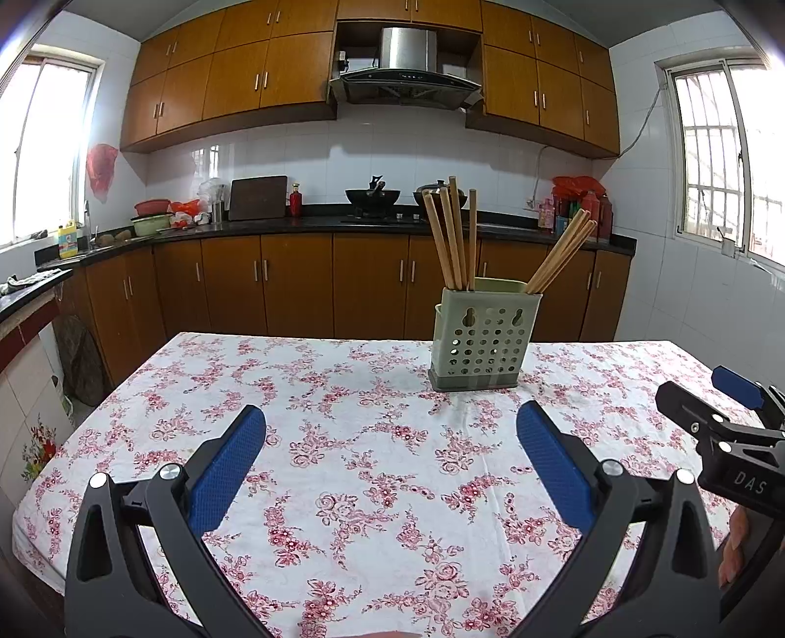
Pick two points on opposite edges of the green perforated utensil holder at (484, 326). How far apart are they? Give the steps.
True span ≈ 15.6 cm
Edge pixels: (479, 389), (491, 278)
Span in the image = √((491 - 479)² + (389 - 278)²) = 112 px
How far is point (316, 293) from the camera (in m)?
1.559
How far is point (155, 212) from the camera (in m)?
1.562
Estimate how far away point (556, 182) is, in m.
1.892
